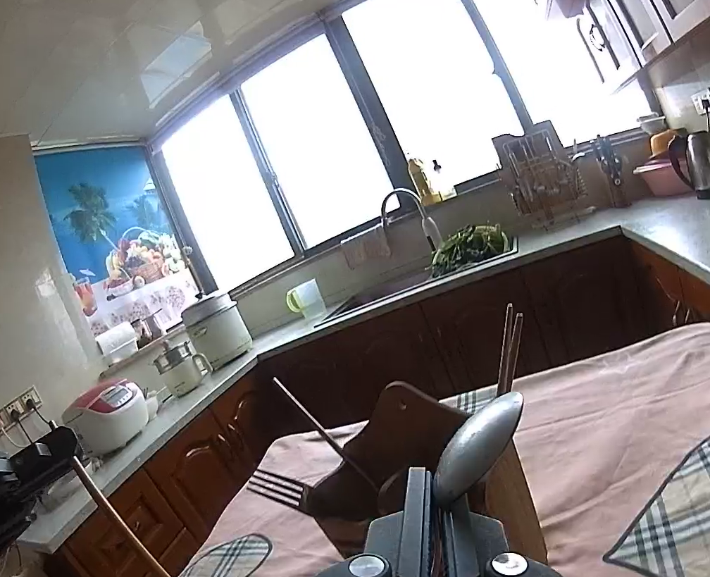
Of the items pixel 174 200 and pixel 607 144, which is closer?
pixel 607 144

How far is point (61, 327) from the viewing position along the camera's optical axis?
60.62 inches

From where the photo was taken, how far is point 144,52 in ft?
5.40

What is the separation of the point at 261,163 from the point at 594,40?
5.836ft

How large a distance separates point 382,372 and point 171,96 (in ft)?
6.68

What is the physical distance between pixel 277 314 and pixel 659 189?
1932mm

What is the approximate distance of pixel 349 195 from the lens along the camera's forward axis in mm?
2274

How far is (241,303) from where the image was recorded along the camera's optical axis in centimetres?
243.6

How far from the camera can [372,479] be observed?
0.32 meters

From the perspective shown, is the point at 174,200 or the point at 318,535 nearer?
the point at 318,535

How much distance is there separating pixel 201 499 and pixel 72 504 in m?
0.45

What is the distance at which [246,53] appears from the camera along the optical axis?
7.139ft

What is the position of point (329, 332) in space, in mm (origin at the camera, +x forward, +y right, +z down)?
(1589, -95, 158)

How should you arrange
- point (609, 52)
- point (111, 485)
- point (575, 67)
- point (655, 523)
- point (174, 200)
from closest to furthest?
point (655, 523) < point (111, 485) < point (609, 52) < point (575, 67) < point (174, 200)

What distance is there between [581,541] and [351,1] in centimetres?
244.6

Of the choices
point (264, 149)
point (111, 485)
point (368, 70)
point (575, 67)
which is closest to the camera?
point (111, 485)

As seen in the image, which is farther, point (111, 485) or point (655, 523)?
point (111, 485)

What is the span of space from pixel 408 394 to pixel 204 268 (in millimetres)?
2548

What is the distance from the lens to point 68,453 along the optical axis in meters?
0.19

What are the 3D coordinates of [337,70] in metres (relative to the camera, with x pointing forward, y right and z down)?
(2.128, -0.134, -1.173)

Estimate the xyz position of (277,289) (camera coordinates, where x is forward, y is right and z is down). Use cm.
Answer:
(231.7, -41.5, -0.4)

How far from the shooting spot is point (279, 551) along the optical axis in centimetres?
45.2

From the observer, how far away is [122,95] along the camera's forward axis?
189.9 cm
